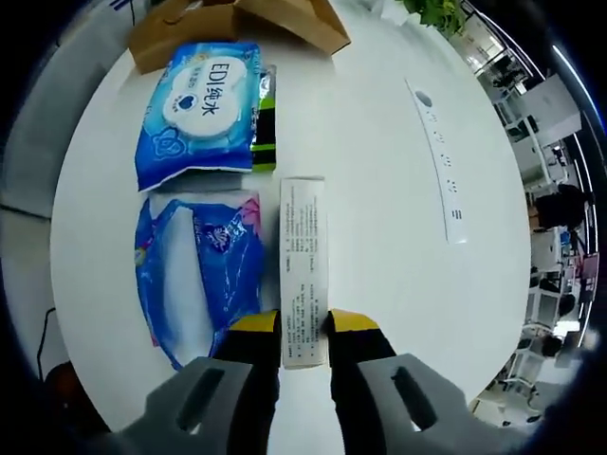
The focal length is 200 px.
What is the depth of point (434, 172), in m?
0.228
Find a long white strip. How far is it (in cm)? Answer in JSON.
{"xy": [441, 161], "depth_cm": 23.6}
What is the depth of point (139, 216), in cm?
11.7
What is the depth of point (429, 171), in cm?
22.5
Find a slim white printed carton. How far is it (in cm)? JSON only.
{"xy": [303, 256], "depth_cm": 11.4}
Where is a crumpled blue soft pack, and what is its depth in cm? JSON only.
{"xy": [204, 275], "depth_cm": 10.0}
